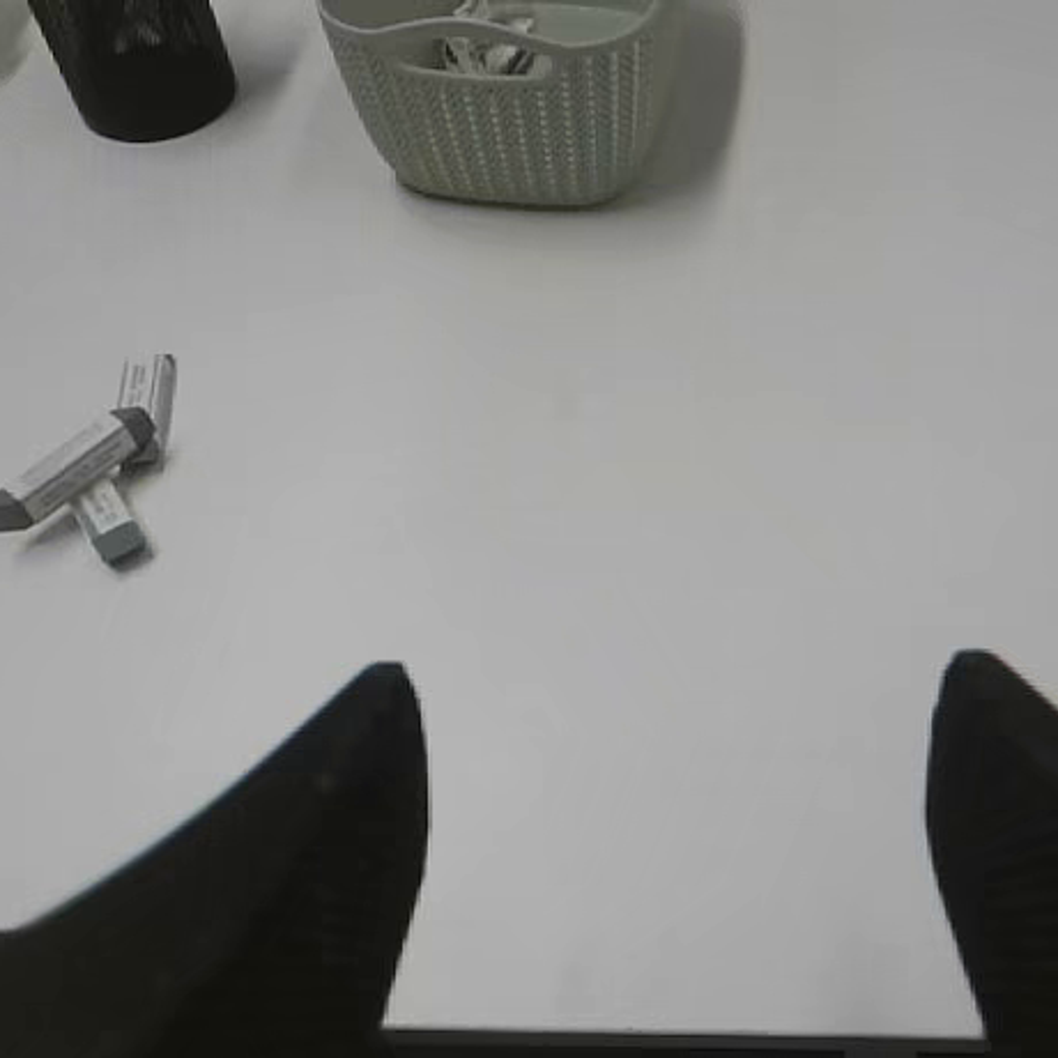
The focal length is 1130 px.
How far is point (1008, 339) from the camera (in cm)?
47.4
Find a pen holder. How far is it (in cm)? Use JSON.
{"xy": [146, 63], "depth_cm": 54.4}
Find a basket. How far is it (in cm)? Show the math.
Pixel: (555, 136)
Opposite edges: (355, 103), (665, 103)
Span in the image = 665 - 355 = 310 px
Real span ≈ 13.6 cm
Depth = focal length * real span / span in the image = 1130 * 13.6 / 310 = 49.6 cm
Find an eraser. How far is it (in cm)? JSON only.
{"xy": [120, 435], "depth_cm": 41.3}
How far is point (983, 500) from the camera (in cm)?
42.1
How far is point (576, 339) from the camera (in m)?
0.47
